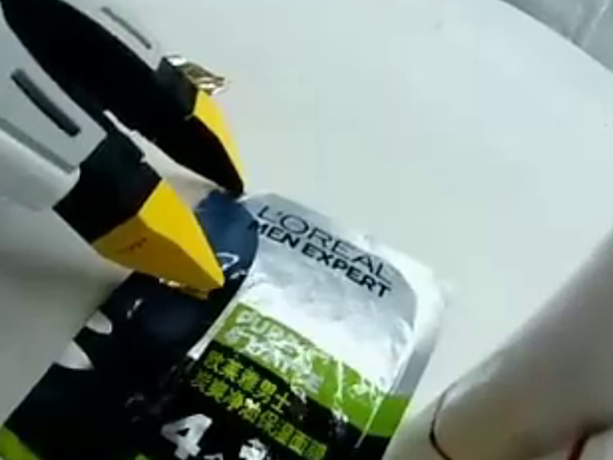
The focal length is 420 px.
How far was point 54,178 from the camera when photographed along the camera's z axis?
0.094 metres

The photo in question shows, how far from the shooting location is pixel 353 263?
6.93 inches

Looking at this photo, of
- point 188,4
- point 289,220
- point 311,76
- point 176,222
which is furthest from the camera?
point 188,4

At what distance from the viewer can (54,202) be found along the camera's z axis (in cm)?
9.7

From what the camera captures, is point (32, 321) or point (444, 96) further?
point (444, 96)

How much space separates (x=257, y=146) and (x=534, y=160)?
0.212m

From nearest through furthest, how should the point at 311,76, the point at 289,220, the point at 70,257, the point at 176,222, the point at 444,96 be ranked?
the point at 176,222, the point at 70,257, the point at 289,220, the point at 311,76, the point at 444,96

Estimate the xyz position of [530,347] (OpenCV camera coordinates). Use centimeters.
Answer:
(4.7, 2.0, 7.5)

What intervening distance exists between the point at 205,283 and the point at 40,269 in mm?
75

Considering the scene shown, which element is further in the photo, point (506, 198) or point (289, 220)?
point (506, 198)

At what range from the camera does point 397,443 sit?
0.412ft

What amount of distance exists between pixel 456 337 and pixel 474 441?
0.274 ft

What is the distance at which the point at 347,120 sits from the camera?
25.2 cm

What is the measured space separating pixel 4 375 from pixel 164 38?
277mm

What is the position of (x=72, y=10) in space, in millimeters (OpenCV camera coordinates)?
(-75, -84, 119)

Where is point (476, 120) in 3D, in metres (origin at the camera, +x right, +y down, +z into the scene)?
(0.133, -0.088, 0.299)

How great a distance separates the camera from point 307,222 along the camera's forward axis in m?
0.187

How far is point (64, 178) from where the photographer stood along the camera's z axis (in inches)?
3.79

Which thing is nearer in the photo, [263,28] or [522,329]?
[522,329]

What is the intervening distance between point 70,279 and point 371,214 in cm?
13.8

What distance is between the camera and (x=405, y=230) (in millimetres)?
199

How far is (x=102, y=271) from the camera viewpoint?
15.2cm

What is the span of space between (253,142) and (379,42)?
0.699 ft
